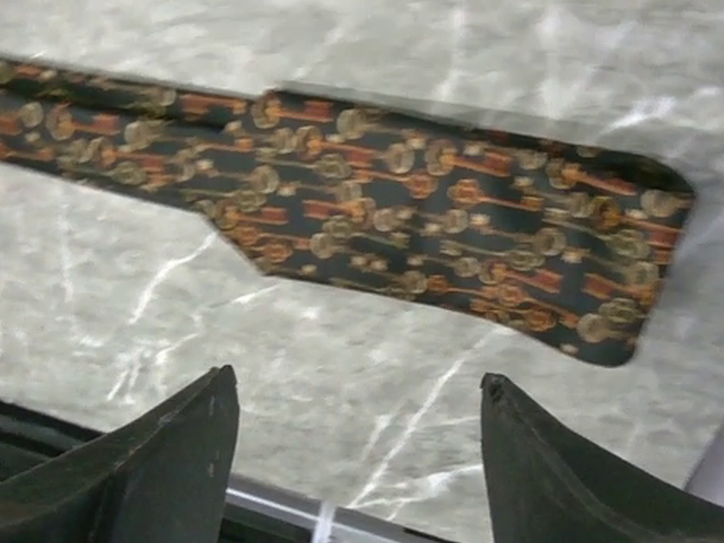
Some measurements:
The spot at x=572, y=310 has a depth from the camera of 24.9 centimetres.
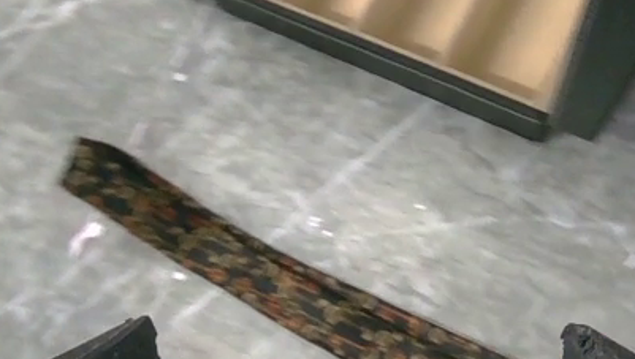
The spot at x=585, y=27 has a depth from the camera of 23.0 centimetres.
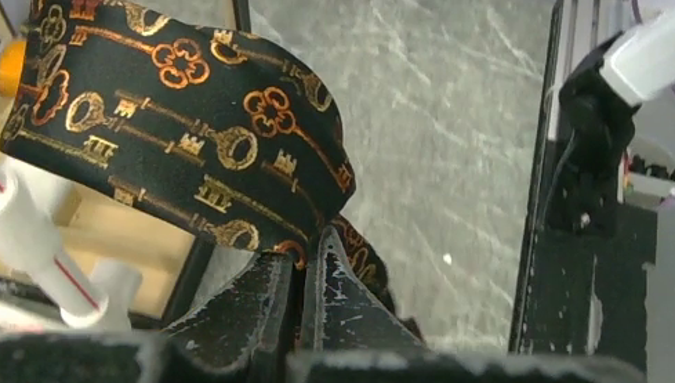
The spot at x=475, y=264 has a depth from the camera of 62.3 centimetres.
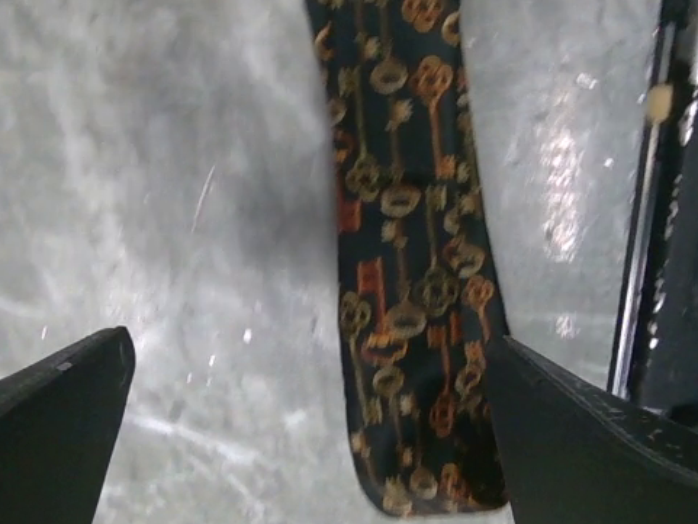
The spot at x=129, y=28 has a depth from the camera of 17.4 centimetres.
